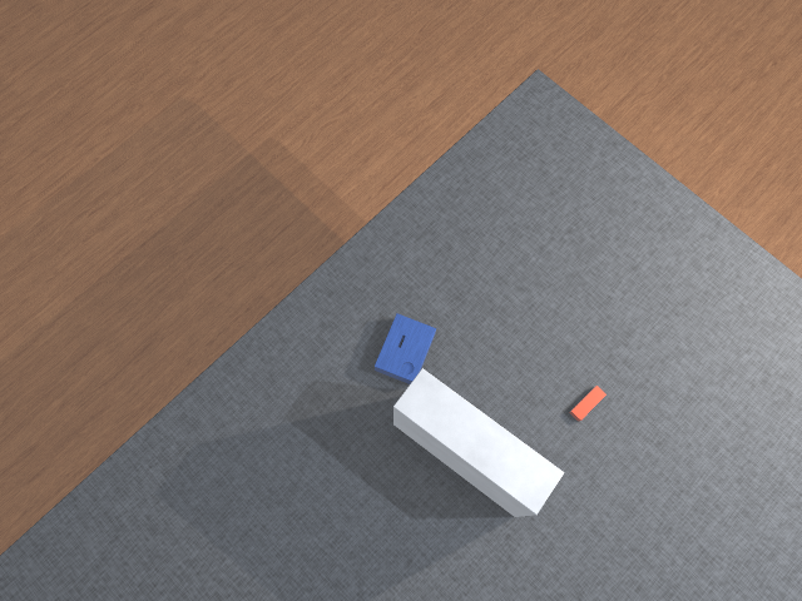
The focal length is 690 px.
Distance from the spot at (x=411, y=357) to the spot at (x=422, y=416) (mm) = 193
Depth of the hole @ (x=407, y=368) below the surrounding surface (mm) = 4
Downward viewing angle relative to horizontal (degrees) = 72
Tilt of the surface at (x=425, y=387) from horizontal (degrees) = 0
